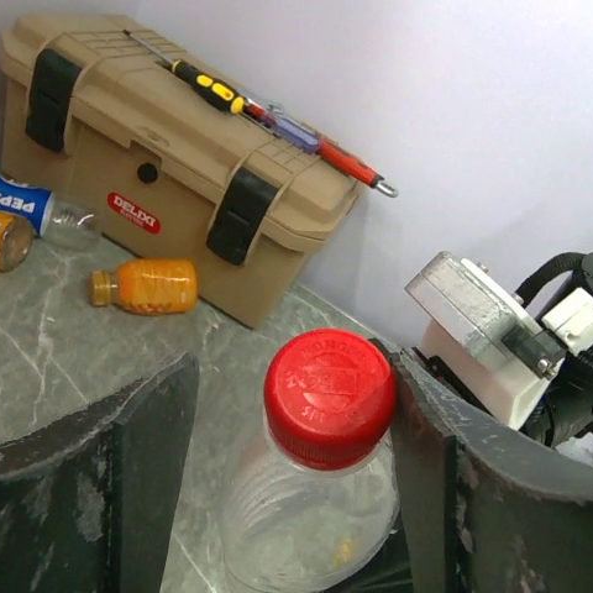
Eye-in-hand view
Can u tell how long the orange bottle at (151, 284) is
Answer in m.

0.119 m.

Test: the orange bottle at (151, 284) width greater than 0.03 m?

Yes.

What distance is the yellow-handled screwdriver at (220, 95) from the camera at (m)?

0.626 m.

